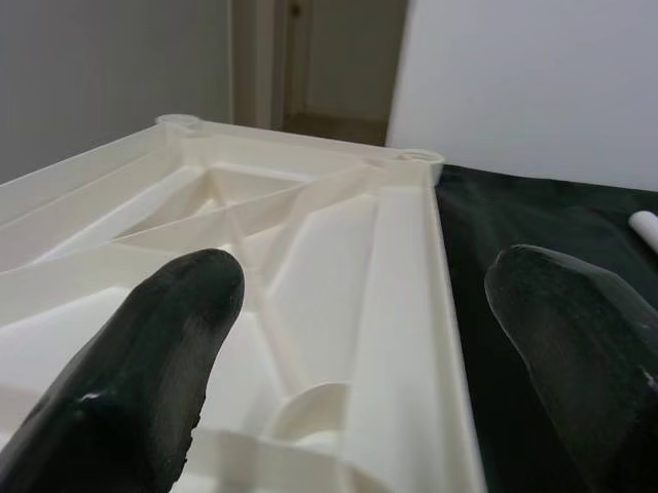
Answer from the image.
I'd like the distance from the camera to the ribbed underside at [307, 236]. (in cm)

35.2cm

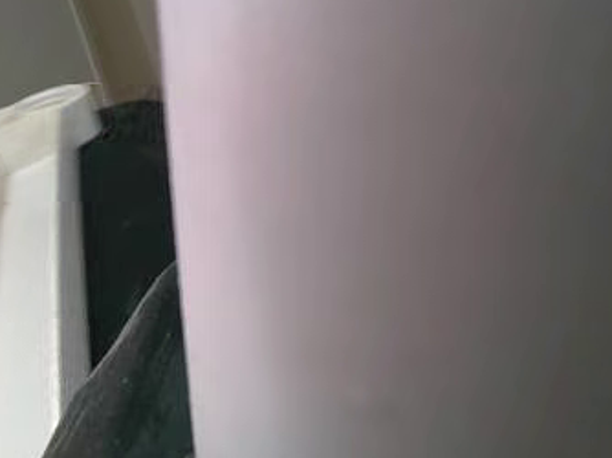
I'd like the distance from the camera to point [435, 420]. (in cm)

5.4cm

